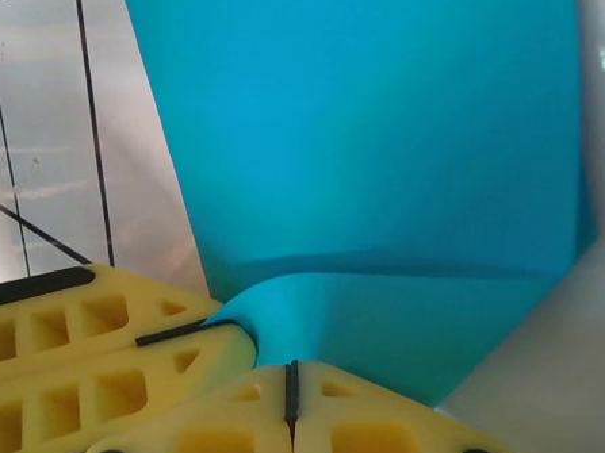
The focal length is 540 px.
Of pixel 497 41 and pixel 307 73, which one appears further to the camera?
pixel 307 73

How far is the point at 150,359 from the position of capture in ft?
0.370

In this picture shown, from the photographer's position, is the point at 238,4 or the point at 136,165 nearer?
the point at 238,4

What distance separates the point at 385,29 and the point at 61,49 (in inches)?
5.25

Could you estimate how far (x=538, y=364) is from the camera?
8.1 centimetres

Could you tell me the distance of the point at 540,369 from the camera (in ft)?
0.265

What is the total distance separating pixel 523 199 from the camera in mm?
74

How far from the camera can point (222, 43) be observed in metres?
0.109

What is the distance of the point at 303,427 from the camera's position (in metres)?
0.070

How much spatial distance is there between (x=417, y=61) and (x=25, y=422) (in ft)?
0.317

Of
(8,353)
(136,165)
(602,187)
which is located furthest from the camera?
(136,165)

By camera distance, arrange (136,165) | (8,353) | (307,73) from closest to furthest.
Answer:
(307,73) < (8,353) < (136,165)

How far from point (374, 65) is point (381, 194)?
21 millimetres

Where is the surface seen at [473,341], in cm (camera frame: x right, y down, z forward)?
(2.7, 1.8, 8.6)

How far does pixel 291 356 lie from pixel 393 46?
0.064m

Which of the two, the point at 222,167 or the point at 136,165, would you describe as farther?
the point at 136,165

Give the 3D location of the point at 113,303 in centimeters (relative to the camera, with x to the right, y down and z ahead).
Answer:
(-4.5, 1.8, 12.6)

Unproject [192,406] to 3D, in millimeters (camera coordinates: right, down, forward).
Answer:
(-16, 25, 76)

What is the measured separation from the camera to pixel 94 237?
0.190m

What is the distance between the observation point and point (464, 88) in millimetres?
75

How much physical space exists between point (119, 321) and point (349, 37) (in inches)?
3.36

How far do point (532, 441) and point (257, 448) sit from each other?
45 mm

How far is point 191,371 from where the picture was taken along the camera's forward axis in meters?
0.111
